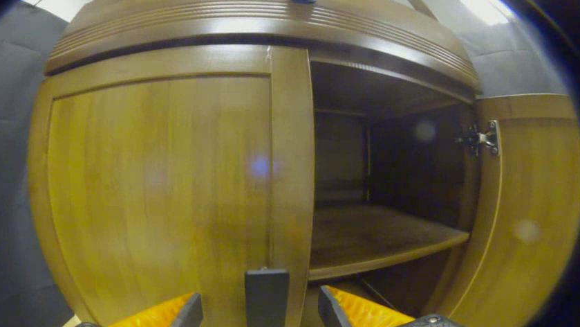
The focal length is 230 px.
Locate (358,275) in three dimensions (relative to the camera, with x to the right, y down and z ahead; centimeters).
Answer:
(22.3, 37.2, 57.0)

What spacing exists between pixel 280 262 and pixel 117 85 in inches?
8.21

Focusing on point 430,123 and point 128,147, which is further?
point 430,123

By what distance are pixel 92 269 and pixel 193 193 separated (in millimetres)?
135

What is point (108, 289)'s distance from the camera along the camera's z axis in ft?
0.39

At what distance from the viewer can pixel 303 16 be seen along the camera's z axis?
16.4 centimetres

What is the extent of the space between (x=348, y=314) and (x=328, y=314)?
0.02 meters

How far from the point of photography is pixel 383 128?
1.707 feet

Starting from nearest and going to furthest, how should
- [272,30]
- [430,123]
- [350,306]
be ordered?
[350,306], [272,30], [430,123]

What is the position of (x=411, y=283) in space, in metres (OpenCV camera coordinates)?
(0.275, 0.272, 0.354)

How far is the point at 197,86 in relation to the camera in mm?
145

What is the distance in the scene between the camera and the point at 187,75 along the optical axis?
14.4 cm

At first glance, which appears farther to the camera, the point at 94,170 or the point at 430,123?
the point at 430,123

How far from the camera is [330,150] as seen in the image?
57.3cm

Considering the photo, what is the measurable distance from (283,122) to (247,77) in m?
0.05

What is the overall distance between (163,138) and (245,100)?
0.224 ft

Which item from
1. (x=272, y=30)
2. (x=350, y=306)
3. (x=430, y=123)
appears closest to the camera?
(x=350, y=306)

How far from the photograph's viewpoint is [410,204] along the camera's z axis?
40.8 cm

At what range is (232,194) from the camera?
0.15 metres

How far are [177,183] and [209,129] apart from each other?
4.9cm

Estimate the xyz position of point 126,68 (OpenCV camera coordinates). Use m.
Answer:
(-0.126, -0.092, 0.127)

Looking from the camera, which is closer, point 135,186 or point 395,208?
point 135,186

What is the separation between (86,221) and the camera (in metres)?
0.12
